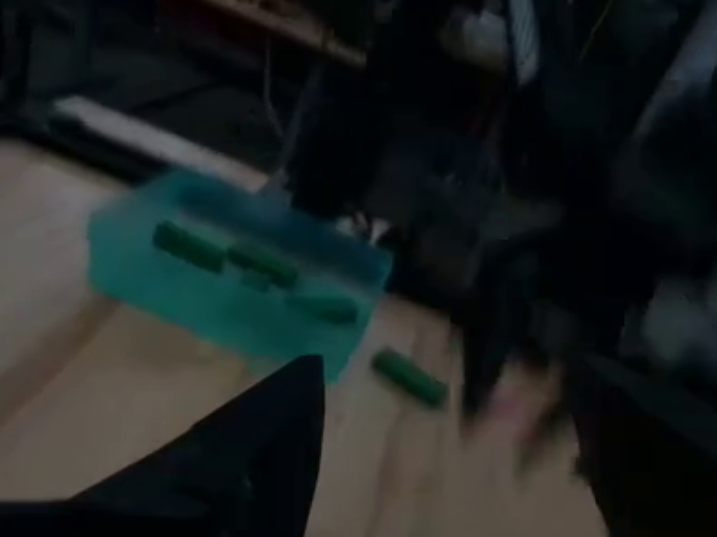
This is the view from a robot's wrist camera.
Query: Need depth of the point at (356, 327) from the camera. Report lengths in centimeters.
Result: Approximately 50.2cm.
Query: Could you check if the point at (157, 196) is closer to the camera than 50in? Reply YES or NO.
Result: YES.
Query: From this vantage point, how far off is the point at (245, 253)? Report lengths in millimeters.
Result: Approximately 641mm.
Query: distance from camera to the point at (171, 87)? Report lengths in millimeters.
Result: Approximately 3487mm.
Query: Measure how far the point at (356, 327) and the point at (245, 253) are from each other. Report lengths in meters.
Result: Approximately 0.195m.
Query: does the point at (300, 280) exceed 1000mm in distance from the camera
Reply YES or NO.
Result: NO.
